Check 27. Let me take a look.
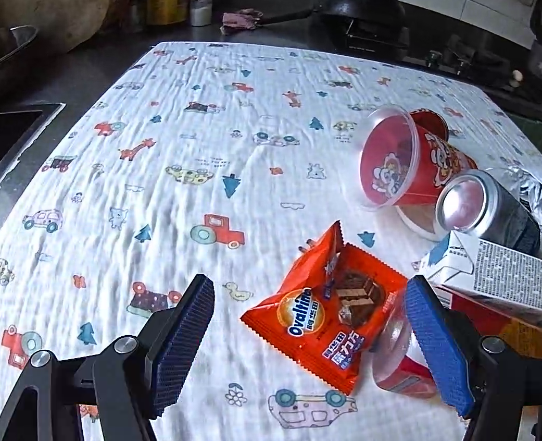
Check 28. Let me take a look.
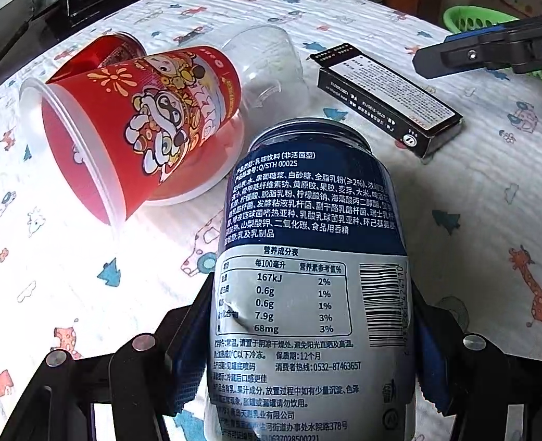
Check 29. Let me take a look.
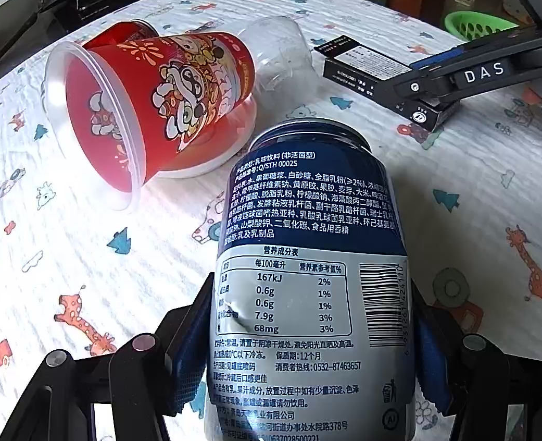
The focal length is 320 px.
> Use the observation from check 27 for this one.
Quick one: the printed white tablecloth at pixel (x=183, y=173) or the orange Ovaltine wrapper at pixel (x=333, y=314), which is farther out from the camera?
printed white tablecloth
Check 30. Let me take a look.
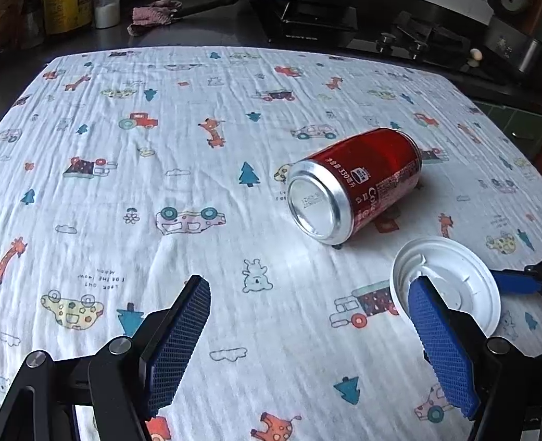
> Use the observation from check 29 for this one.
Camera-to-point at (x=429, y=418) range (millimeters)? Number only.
109
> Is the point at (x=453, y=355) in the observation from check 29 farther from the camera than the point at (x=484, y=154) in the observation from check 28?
No
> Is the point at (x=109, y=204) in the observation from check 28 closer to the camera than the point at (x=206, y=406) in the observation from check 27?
Yes
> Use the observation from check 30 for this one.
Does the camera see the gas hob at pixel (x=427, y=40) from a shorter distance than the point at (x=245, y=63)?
No
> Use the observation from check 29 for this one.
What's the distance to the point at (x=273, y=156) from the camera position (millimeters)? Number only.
100
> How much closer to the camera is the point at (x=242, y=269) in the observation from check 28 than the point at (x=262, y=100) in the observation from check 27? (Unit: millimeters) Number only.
351
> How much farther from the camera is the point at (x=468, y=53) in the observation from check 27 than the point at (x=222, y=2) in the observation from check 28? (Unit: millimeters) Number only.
421
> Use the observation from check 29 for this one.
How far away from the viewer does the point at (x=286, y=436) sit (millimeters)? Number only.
64
